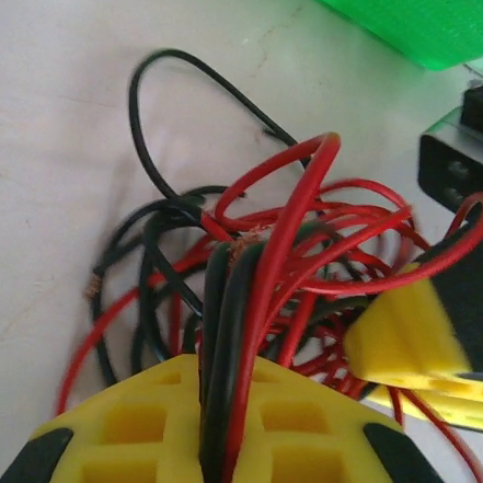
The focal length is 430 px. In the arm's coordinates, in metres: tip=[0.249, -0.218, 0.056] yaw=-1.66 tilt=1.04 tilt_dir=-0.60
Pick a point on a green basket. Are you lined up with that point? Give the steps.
Green basket: pixel (447, 11)
Going straight down, the gripper lands at: (124, 386)
Error right in the image ≈ 0.169 m
Error up in the image ≈ 0.213 m
Image right, in the arm's axes = (cos(yaw), sin(yaw)) = (cos(-1.66), sin(-1.66)) = (-0.089, -0.996)
Image up, in the arm's axes = (-sin(yaw), cos(yaw)) = (0.996, -0.089)
Move = error right × image right + error up × image up = 0.169 × (-0.089, -0.996) + 0.213 × (0.996, -0.089) = (0.197, -0.187) m
Goal = tip + move = (0.249, -0.218) + (0.197, -0.187) = (0.446, -0.405) m
Distance to move = √(0.197² + (-0.187)²) = 0.272 m
Lined up (within 0.02 m)? 0.272 ≥ 0.02, so no
